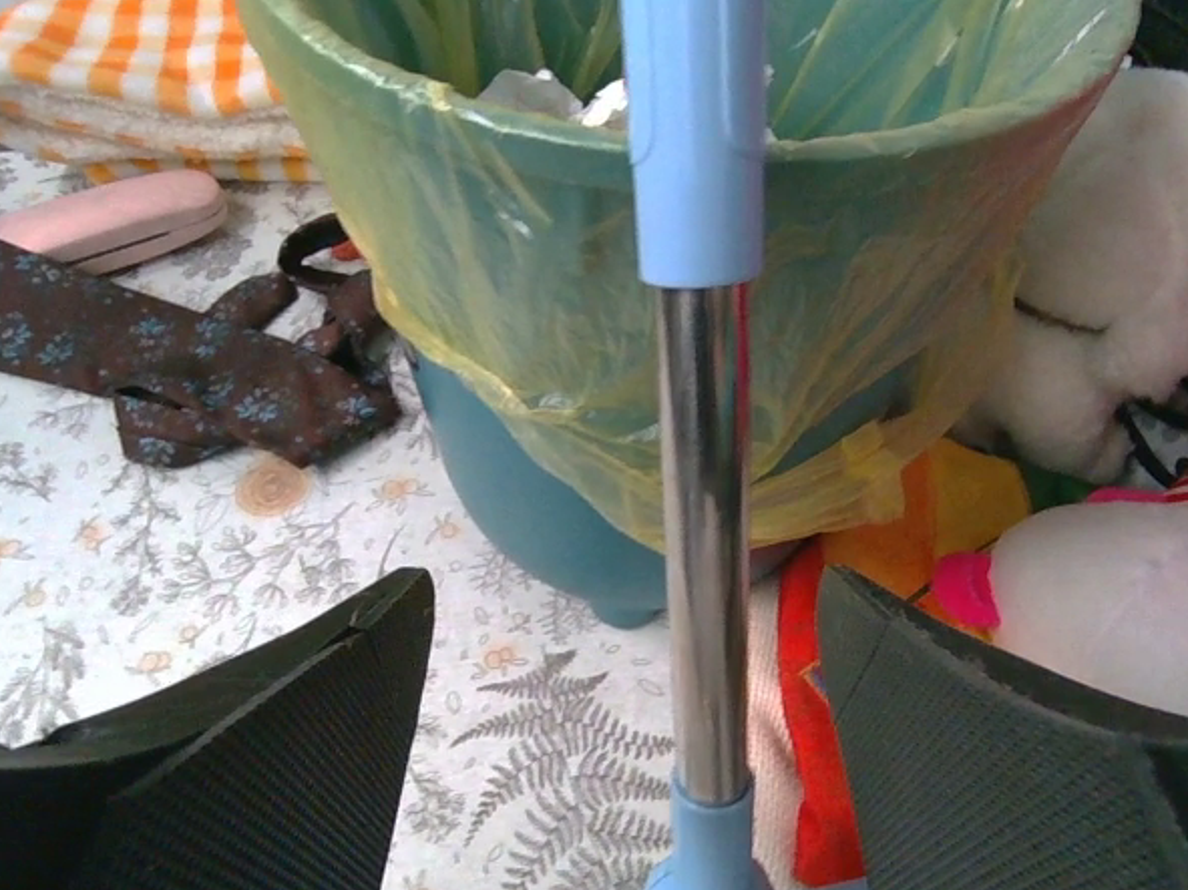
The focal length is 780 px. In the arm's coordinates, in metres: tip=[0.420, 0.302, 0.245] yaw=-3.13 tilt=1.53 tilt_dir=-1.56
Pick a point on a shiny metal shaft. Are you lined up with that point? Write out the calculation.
Shiny metal shaft: at (704, 324)
Where the gripper would land if it went straight down: (590, 853)
Offset right in the image ≈ 0.012 m
Offset up in the image ≈ 0.034 m
Image right, in the arm's axes = (cos(yaw), sin(yaw)) = (cos(-3.13), sin(-3.13)) = (-1.000, -0.012)
Image up, in the arm's axes = (-sin(yaw), cos(yaw)) = (0.012, -1.000)
Move = offset right * image right + offset up * image up = 0.012 * (-1.000, -0.012) + 0.034 * (0.012, -1.000) = (-0.012, -0.034) m
Goal = tip + move = (0.420, 0.302) + (-0.012, -0.034) = (0.408, 0.268) m
Distance to move = sqrt((-0.012)^2 + (-0.034)^2) = 0.036 m
Lined up (within 0.02 m)? 0.036 >= 0.02, so no
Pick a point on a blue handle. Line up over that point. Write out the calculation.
Blue handle: at (694, 43)
Where the gripper would land if it went straight down: (590, 853)
Offset right in the image ≈ 0.007 m
Offset up in the image ≈ 0.053 m
Image right, in the arm's axes = (cos(yaw), sin(yaw)) = (cos(-3.13), sin(-3.13)) = (-1.000, -0.012)
Image up, in the arm's axes = (-sin(yaw), cos(yaw)) = (0.012, -1.000)
Move = offset right * image right + offset up * image up = 0.007 * (-1.000, -0.012) + 0.053 * (0.012, -1.000) = (-0.006, -0.053) m
Goal = tip + move = (0.420, 0.302) + (-0.006, -0.053) = (0.414, 0.249) m
Distance to move = sqrt((-0.006)^2 + (-0.053)^2) = 0.053 m
Lined up already (within 0.02 m)? 0.053 >= 0.02, so no
